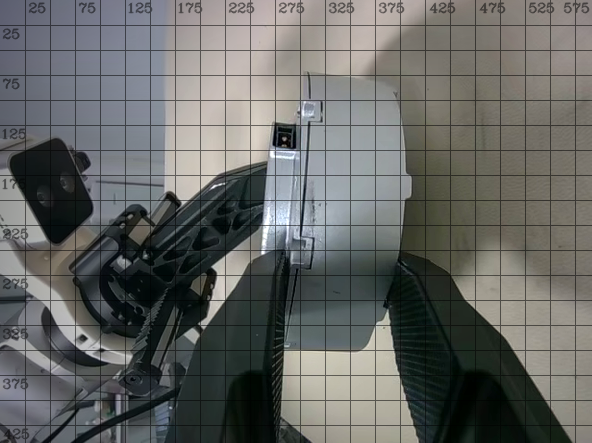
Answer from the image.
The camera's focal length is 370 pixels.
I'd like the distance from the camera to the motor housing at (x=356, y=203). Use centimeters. The camera is separated from the motor housing at (x=356, y=203) by 8.3 centimetres.
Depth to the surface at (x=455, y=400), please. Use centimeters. By my estimate, the surface at (x=455, y=400) is 6.1 centimetres from the camera.
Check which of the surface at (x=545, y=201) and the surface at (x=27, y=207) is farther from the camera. Of the surface at (x=545, y=201) and the surface at (x=27, y=207), the camera is farther from the surface at (x=27, y=207).
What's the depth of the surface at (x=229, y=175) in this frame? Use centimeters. The photo places the surface at (x=229, y=175) at a depth of 14.5 centimetres.
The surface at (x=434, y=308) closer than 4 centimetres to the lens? No
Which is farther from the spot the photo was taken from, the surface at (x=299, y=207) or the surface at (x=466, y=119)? Given the surface at (x=299, y=207) and the surface at (x=466, y=119), the farther one from the lens is the surface at (x=466, y=119).
